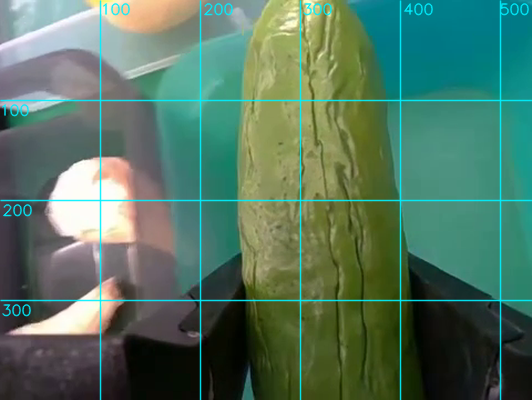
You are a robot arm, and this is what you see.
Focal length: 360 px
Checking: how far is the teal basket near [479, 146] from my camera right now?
15.9 cm

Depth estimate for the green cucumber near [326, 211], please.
7.5 cm

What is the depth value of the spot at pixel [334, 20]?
8.3 cm

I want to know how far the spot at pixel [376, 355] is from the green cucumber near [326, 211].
3.0 cm

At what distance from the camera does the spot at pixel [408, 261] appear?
8.3 cm

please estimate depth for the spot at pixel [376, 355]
7.0 cm

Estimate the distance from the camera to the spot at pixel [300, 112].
8.0 cm

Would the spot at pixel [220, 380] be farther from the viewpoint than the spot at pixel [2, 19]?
no

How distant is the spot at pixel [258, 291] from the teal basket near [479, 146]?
13.5 cm

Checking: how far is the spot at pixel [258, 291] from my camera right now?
7.8 cm

